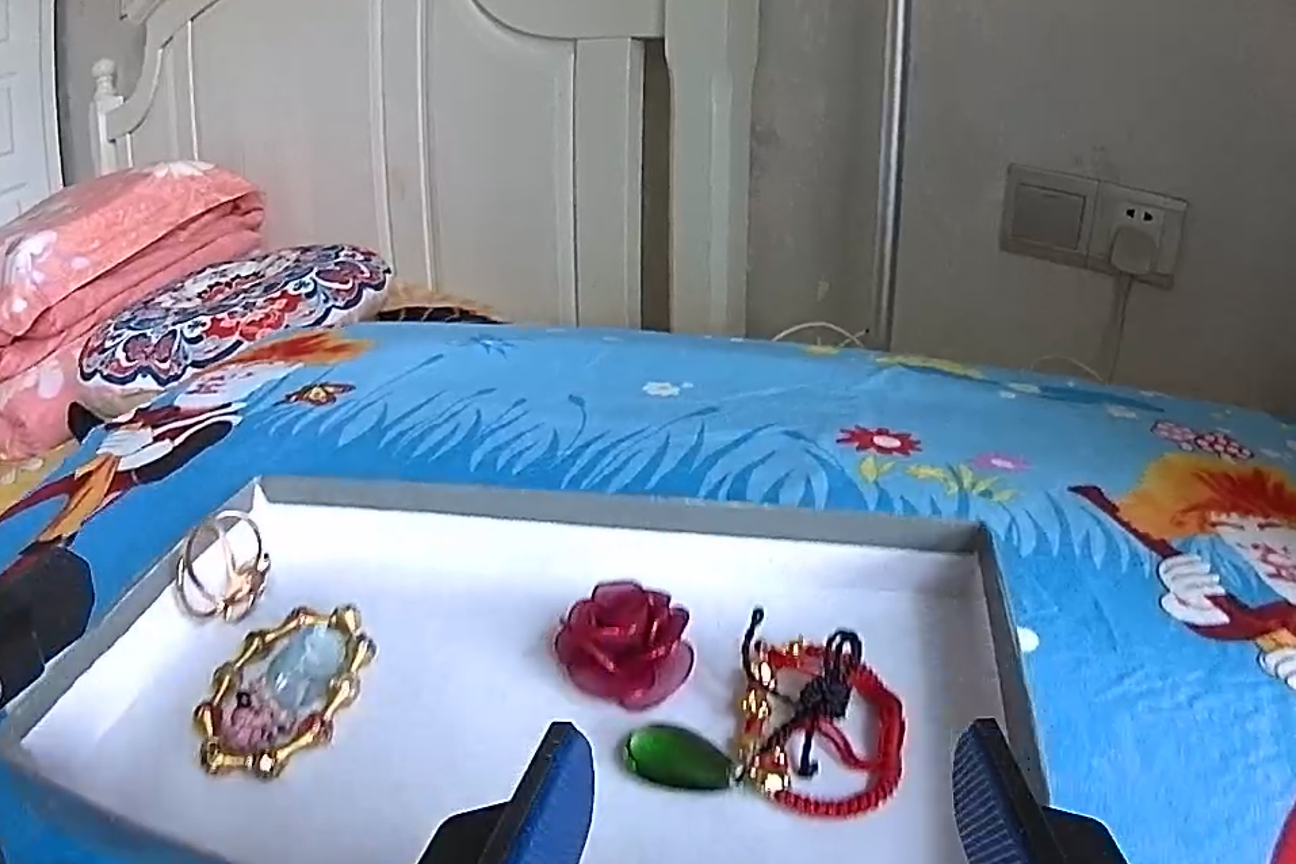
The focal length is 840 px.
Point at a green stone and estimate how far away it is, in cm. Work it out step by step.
Position in the image: (658, 753)
Edge pixels: (623, 744), (734, 772)
Size in pixels = sqrt((734 - 623)^2 + (772 - 744)^2) = 114 px
Actual size: about 3.1 cm
Depth = focal length * actual size / size in pixels = 840 * 3.1 / 114 = 22.8 cm
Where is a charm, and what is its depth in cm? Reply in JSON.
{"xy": [275, 698], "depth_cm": 21.6}
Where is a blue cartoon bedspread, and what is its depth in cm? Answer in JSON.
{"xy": [1276, 673], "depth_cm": 26.5}
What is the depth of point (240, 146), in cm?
104.8
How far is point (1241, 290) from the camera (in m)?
0.687
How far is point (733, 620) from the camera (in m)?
0.276
